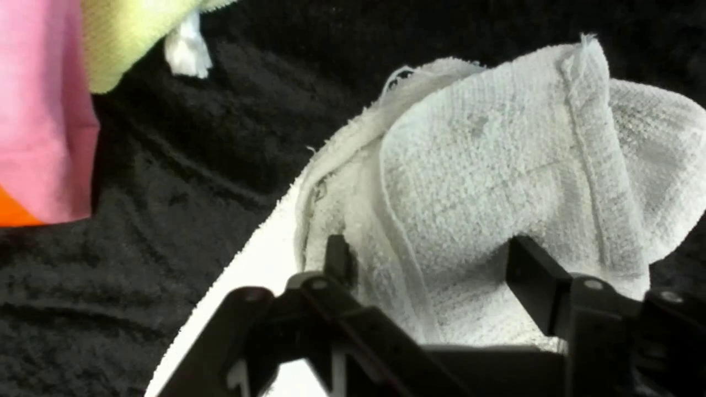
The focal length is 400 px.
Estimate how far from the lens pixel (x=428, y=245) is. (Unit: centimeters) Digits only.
15.4
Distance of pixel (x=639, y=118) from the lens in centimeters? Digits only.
15.7
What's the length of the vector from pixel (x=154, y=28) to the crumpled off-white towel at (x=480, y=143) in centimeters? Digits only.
12.4
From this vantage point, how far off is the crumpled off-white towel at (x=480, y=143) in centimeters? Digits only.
15.0
